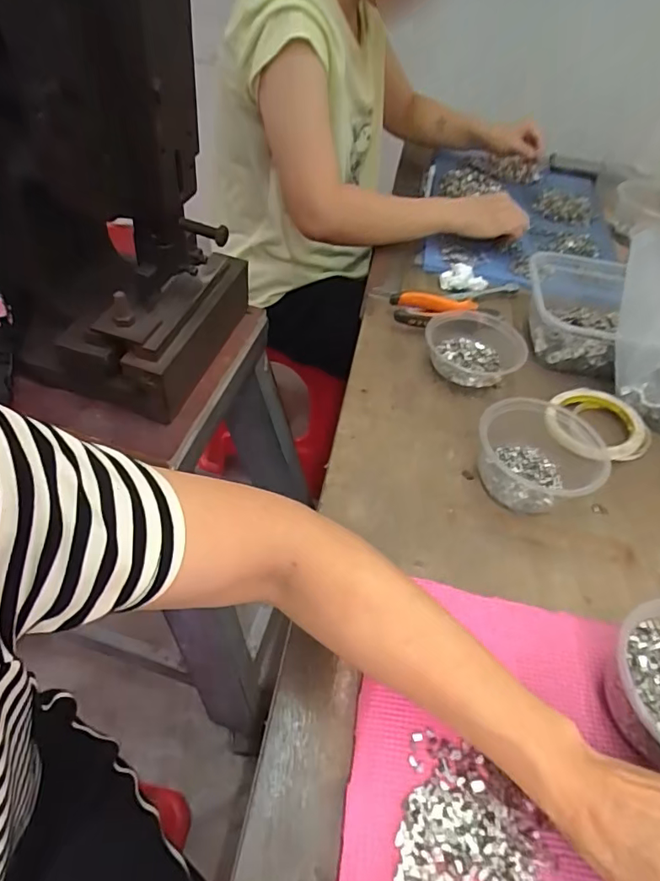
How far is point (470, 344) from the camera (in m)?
0.60
